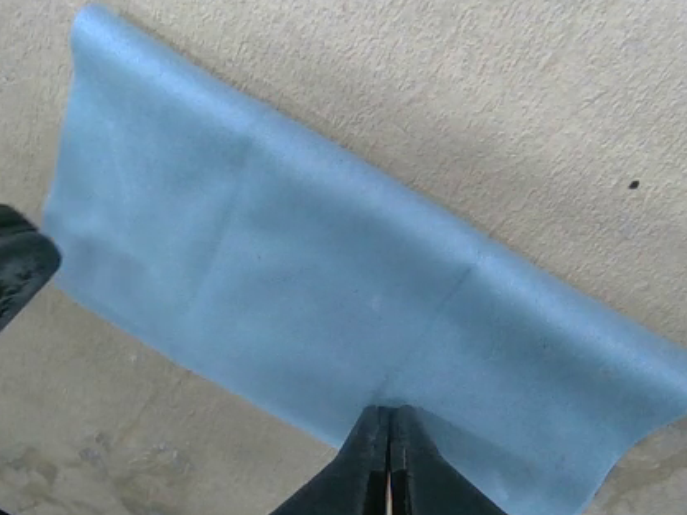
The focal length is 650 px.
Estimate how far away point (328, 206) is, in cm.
13.1
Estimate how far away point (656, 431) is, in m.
0.141
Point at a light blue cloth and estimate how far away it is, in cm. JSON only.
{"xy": [224, 234], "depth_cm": 14.0}
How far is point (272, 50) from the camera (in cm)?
12.3
